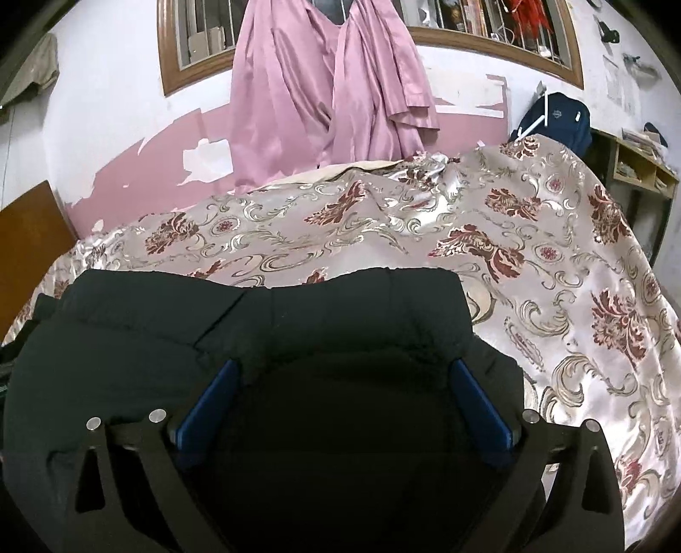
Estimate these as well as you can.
Measured from the camera, the closer of the surface at (297,264) and the surface at (456,88) is the surface at (297,264).
The estimated depth of the surface at (523,155) from the camera is 55.3 centimetres.
The surface at (496,214) sits 47.1 centimetres from the camera.
The distance between the camera and the surface at (275,174) comes out to 79.3 centimetres.
The real-world distance between the surface at (542,313) and the surface at (523,155) is approximately 58.3 centimetres.
The actual distance between the surface at (275,174) and the surface at (456,88) is close to 70.2 centimetres.
The camera is separated from the surface at (488,248) by 34.2 centimetres.
Along the camera's viewing axis, the surface at (542,313) is 25.2 centimetres out.
